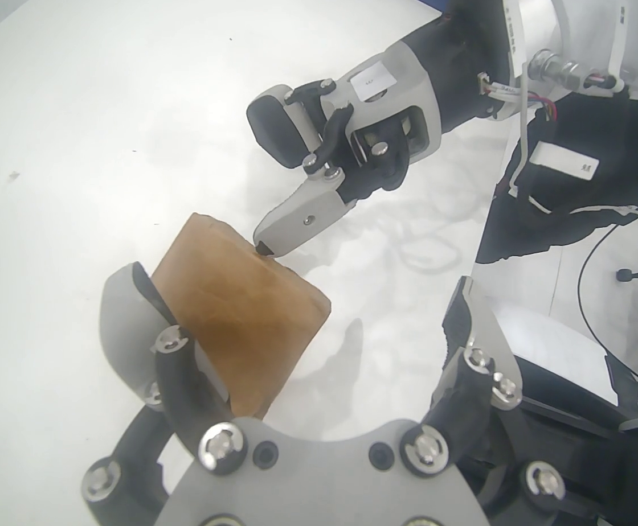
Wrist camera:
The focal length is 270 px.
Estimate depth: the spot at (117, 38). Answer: 28.2 centimeters
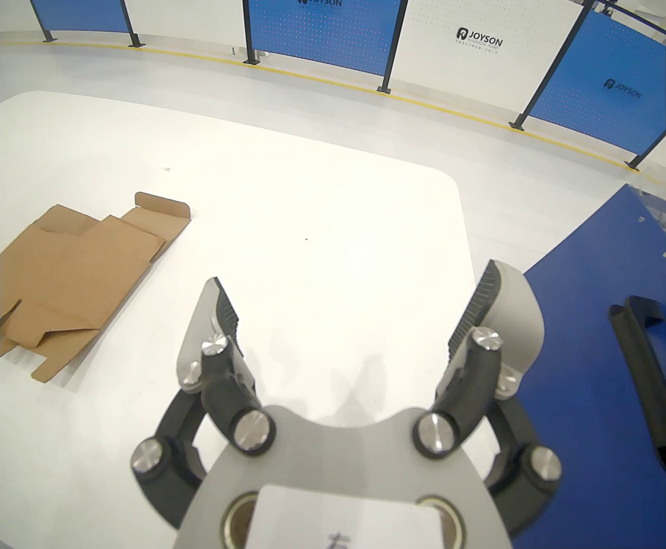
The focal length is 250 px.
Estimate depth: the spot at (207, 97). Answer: 208.6 centimeters
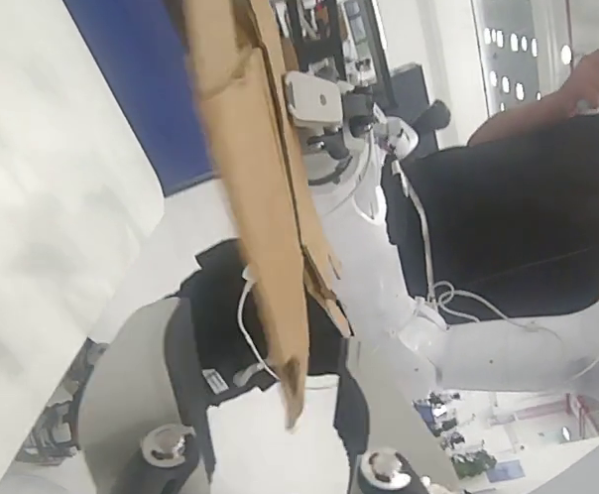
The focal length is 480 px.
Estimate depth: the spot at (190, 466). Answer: 8.1 centimeters
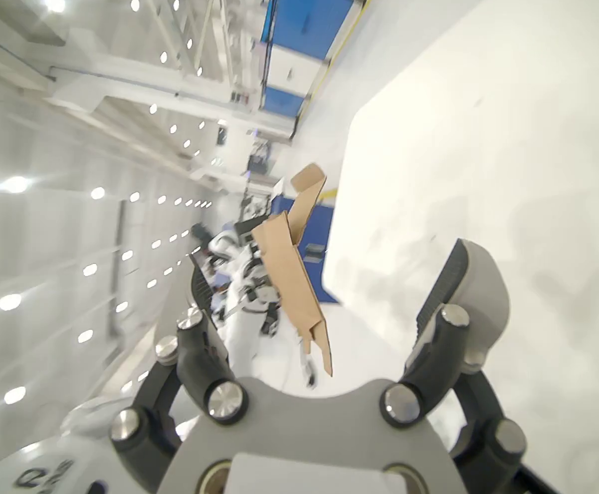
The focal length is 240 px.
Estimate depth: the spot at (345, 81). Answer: 322.5 centimeters
